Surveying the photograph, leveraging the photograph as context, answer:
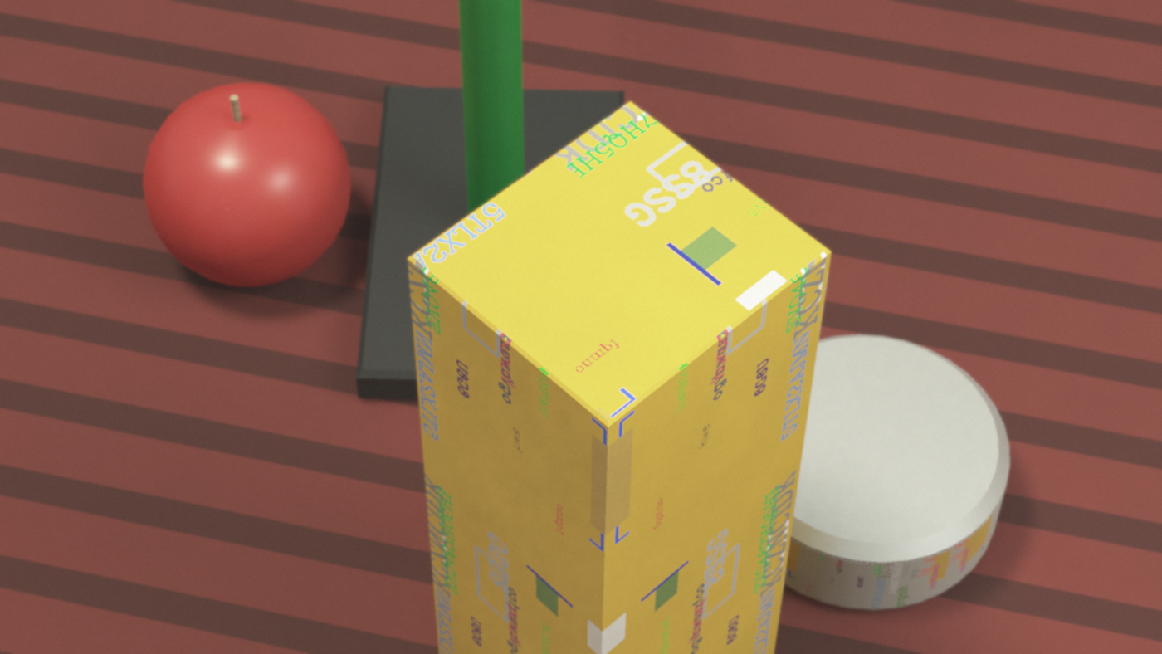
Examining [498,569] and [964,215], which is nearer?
[498,569]

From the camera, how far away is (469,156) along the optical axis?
2.472 feet

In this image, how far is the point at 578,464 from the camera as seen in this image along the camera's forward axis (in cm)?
53.6

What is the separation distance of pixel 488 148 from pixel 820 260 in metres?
0.222

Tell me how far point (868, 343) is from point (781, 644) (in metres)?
0.099

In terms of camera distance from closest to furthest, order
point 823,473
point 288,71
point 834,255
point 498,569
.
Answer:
point 498,569, point 823,473, point 834,255, point 288,71

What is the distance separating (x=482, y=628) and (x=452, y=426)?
0.089 m

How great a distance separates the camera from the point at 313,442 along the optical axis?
749 mm

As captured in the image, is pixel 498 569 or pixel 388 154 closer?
pixel 498 569

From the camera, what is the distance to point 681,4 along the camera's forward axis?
0.874 m

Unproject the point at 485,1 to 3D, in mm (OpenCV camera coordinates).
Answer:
(-28, -97, 693)

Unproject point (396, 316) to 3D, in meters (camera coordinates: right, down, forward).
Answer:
(-0.060, -0.003, 0.762)

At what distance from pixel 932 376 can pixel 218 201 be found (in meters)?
0.232

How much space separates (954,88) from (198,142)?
27.9 cm

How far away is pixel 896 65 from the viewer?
2.807 ft

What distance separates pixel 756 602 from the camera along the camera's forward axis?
65.3cm

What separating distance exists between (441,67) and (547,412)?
0.343 m

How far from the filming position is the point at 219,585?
71.6cm

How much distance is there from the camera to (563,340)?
0.527 m

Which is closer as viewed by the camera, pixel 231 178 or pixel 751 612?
pixel 751 612

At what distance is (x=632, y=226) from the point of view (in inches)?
21.57

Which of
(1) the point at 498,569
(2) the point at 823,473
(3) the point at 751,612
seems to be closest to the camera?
(1) the point at 498,569

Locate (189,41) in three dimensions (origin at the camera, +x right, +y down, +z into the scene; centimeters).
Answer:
(-14.4, -10.5, 86.0)
